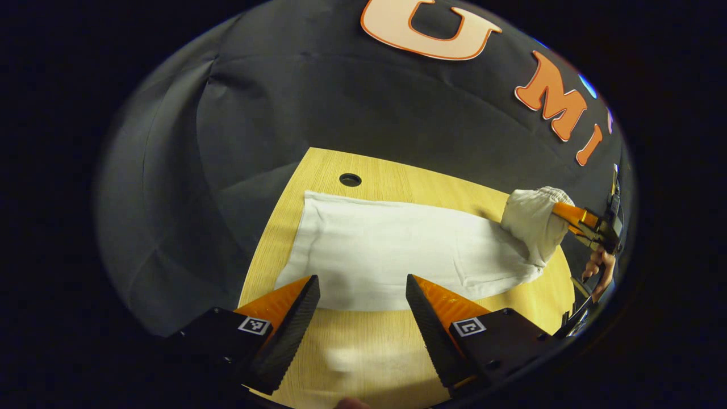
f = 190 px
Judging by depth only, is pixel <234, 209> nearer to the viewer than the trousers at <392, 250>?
No
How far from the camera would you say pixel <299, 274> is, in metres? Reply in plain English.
Looking through the camera, pixel <299, 274> is about 0.250 metres away.
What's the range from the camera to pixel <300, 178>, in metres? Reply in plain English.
The camera sees pixel <300, 178> at a depth of 0.433 metres.
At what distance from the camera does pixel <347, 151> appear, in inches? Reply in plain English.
In this image, the depth of pixel <347, 151> is roughly 21.0 inches.
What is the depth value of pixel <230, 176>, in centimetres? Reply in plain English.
The camera is separated from pixel <230, 176> by 39.0 centimetres.
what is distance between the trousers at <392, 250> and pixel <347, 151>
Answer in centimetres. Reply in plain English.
A straight line from the trousers at <392, 250> to pixel <347, 151> would be 37.2 centimetres long.
